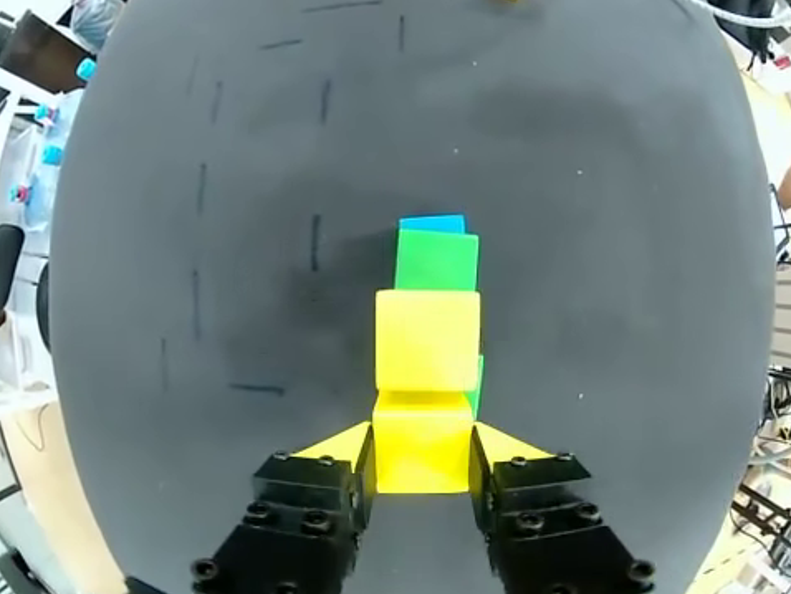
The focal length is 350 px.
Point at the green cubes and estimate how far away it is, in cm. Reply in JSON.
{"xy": [439, 260], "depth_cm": 13.1}
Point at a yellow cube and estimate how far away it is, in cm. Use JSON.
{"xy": [422, 431], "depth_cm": 10.6}
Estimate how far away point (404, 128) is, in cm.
18.7
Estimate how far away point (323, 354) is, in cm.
19.0
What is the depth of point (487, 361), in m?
0.190
